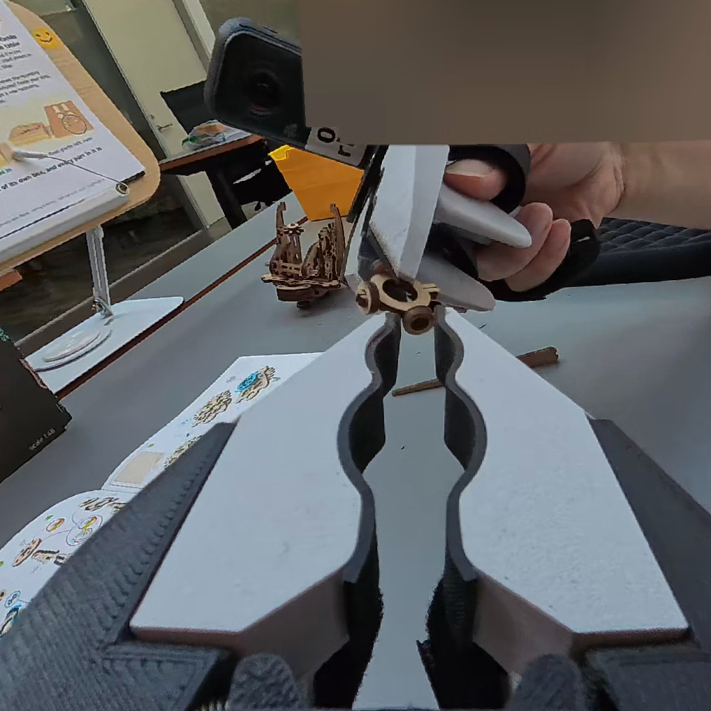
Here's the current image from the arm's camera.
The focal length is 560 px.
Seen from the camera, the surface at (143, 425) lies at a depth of 45.4 centimeters.
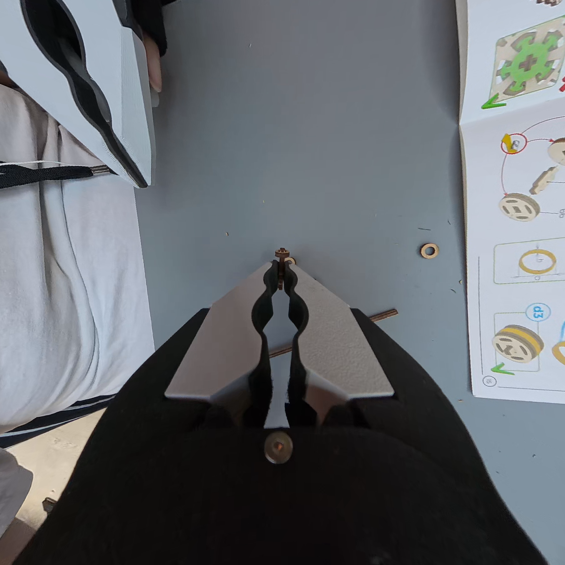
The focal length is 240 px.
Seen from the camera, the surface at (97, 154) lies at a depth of 12.3 centimeters.
